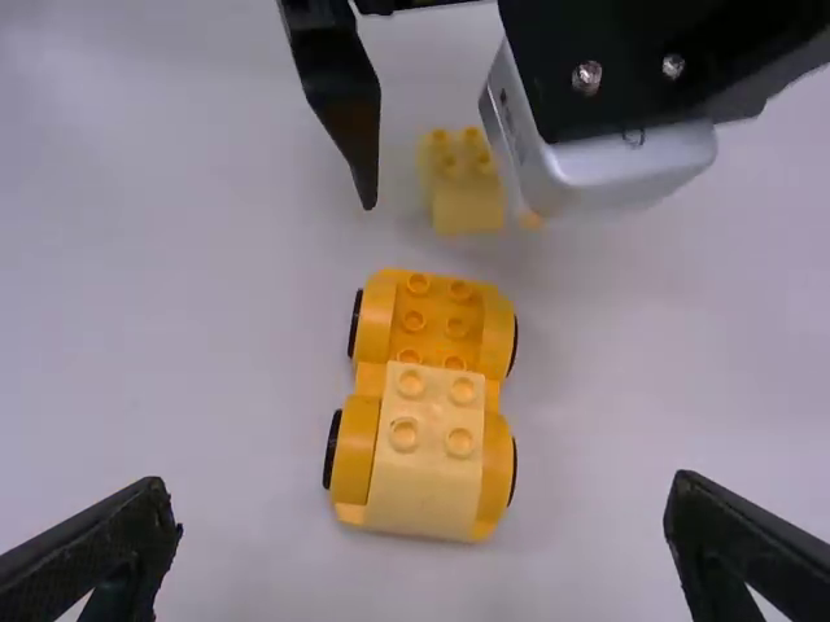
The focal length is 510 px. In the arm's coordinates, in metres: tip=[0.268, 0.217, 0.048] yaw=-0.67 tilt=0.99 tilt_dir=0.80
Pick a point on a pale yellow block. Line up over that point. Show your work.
Pale yellow block: pixel (432, 447)
Spot straight below the gripper: (382, 553)
Offset right in the picture ≈ 0.011 m
Offset up in the picture ≈ 0.025 m
Picture right, in the arm's axes = (cos(yaw), sin(yaw)) = (cos(-0.67), sin(-0.67)) = (0.784, -0.621)
Picture up, in the arm's axes = (-sin(yaw), cos(yaw)) = (0.621, 0.784)
Move = offset right * picture right + offset up * picture up = 0.011 * (0.784, -0.621) + 0.025 * (0.621, 0.784) = (0.024, 0.013) m
Target = tip + move = (0.268, 0.217) + (0.024, 0.013) = (0.292, 0.230) m
Length of the move = sqrt(0.024^2 + 0.013^2) = 0.027 m
Already lined up (within 0.02 m)? 0.027 >= 0.02, so no
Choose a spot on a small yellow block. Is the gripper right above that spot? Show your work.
Small yellow block: pixel (464, 201)
Spot straight below the gripper: (382, 553)
Offset right in the picture ≈ 0.031 m
Offset up in the picture ≈ 0.142 m
Picture right, in the arm's axes = (cos(yaw), sin(yaw)) = (cos(-0.67), sin(-0.67)) = (0.784, -0.621)
Picture up, in the arm's axes = (-sin(yaw), cos(yaw)) = (0.621, 0.784)
Move = offset right * picture right + offset up * picture up = 0.031 * (0.784, -0.621) + 0.142 * (0.621, 0.784) = (0.112, 0.092) m
Target = tip + move = (0.268, 0.217) + (0.112, 0.092) = (0.380, 0.309) m
Length of the move = sqrt(0.112^2 + 0.092^2) = 0.145 m
Lined up (within 0.02 m)? 0.145 >= 0.02, so no
